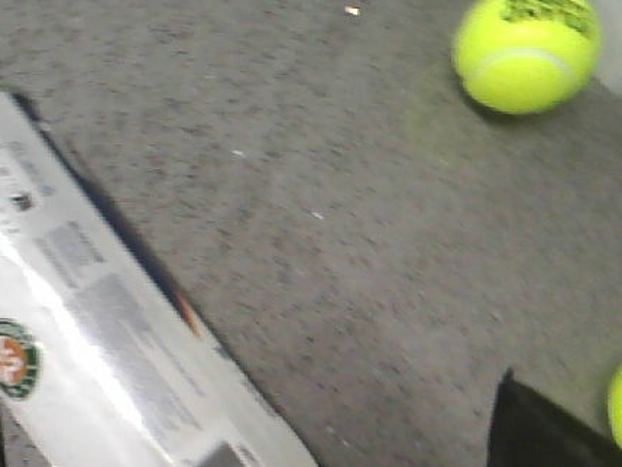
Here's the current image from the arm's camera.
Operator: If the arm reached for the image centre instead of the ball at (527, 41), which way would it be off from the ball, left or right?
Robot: Left
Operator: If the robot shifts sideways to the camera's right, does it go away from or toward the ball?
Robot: Toward
